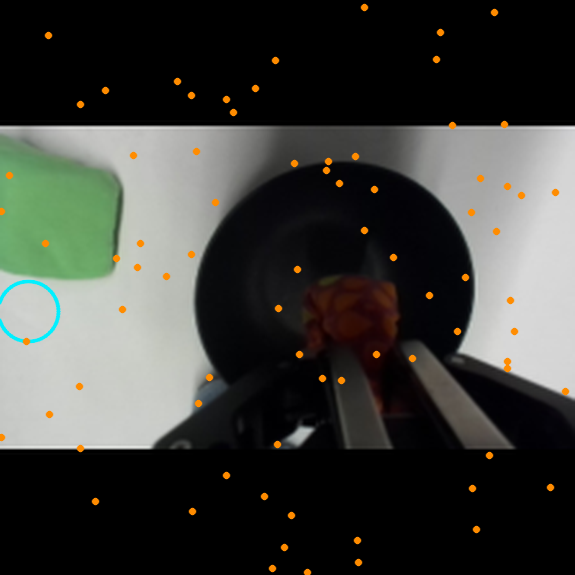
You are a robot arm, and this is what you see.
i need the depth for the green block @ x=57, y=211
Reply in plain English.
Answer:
It's 193 millimeters away.
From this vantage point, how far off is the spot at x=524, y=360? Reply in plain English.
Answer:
Somewhere near 290 millimeters.
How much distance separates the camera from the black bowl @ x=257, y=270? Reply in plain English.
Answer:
It's 237 millimeters away.
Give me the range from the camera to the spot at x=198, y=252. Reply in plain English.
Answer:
Looks like 241 millimeters.
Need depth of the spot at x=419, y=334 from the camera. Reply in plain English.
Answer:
About 225 millimeters from the camera.
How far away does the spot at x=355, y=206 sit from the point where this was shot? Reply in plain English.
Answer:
223 millimeters, roughly.
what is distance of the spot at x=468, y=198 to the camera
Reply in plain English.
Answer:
244 millimeters.
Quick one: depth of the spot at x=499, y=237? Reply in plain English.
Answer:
Depth: 254 millimeters.
